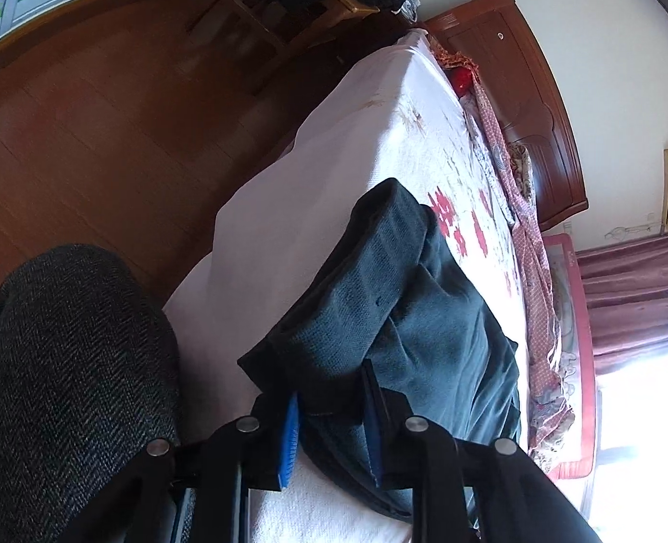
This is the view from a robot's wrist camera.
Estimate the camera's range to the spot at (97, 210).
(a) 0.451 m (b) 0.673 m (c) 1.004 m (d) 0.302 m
(a) 0.451 m

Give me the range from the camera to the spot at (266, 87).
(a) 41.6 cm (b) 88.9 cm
(b) 88.9 cm

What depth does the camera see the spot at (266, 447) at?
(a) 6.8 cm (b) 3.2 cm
(a) 6.8 cm

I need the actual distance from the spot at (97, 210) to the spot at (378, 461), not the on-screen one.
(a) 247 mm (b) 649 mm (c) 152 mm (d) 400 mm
(b) 649 mm

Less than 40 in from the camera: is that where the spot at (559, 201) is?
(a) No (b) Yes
(a) No

